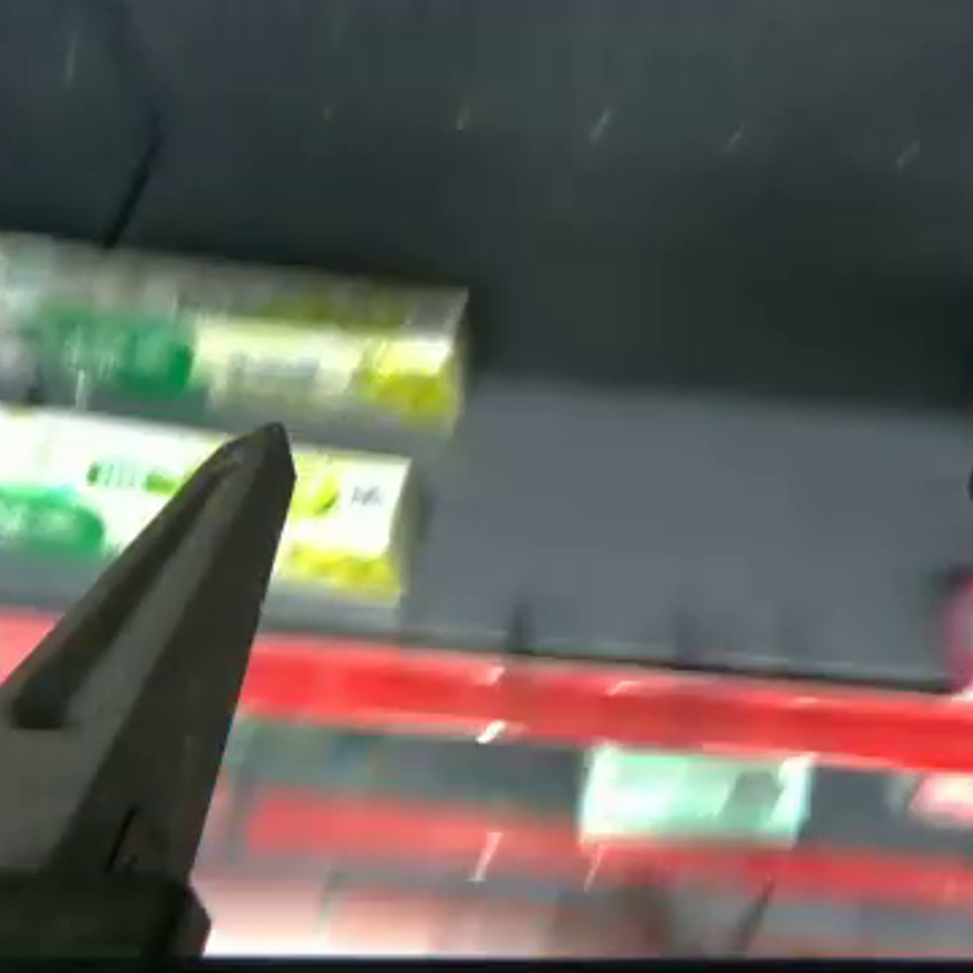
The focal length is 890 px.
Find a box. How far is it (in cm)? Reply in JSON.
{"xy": [239, 339], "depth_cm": 36.4}
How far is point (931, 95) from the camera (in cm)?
43.7
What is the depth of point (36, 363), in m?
0.386
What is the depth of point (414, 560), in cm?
37.1
